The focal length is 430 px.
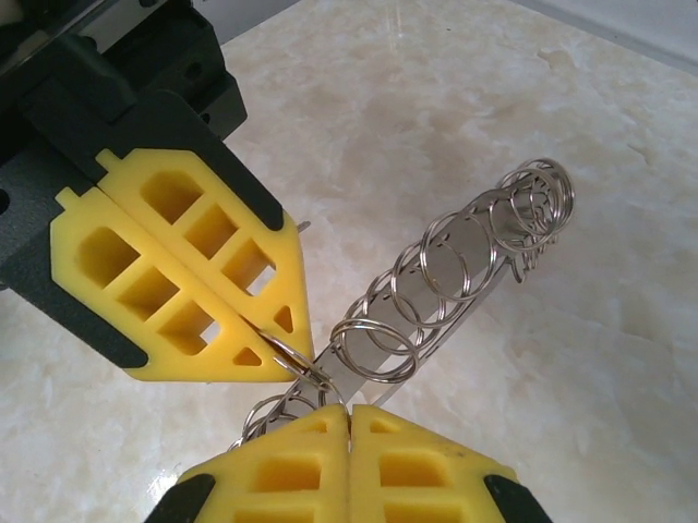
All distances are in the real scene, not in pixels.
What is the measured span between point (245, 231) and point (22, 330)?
1.386 feet

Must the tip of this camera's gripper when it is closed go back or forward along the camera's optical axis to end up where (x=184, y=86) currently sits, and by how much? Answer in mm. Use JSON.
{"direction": "forward", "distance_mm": 32}

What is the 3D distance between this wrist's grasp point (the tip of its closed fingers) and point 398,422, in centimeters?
1.6

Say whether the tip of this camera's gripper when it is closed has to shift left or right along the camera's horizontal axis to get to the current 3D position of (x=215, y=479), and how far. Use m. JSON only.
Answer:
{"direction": "left", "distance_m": 0.020}

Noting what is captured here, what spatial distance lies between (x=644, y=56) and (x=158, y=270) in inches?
20.93

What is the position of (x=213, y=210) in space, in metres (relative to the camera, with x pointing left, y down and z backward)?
(0.030, -0.012, -0.096)

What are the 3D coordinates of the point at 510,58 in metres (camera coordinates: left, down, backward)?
(-0.180, -0.231, -0.473)

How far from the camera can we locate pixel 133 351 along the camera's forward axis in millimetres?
93

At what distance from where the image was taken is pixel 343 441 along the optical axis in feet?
0.240

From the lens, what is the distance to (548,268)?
13.19 inches

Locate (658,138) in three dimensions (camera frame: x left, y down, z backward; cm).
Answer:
(-27.6, -11.4, -37.9)

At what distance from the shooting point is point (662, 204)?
0.345 m

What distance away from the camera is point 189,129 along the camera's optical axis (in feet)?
0.308

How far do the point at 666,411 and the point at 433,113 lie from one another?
13.00 inches

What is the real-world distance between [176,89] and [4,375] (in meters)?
0.391

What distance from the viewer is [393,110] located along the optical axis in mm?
464

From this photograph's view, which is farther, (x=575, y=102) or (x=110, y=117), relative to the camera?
(x=575, y=102)

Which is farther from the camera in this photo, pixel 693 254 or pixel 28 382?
pixel 28 382

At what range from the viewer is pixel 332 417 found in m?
0.083

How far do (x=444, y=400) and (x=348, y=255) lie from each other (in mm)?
146

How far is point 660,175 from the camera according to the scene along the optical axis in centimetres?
35.9

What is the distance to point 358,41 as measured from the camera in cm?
54.5

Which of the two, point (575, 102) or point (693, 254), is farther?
point (575, 102)

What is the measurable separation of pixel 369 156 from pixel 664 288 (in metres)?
0.276

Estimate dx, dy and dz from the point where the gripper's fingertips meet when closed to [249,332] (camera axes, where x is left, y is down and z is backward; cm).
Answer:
(2.5, -1.9, -0.9)

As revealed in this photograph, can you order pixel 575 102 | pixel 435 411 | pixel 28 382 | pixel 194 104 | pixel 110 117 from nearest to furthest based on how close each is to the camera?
pixel 110 117 < pixel 194 104 < pixel 435 411 < pixel 28 382 < pixel 575 102

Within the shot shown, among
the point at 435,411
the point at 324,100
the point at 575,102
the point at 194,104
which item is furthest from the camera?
the point at 324,100
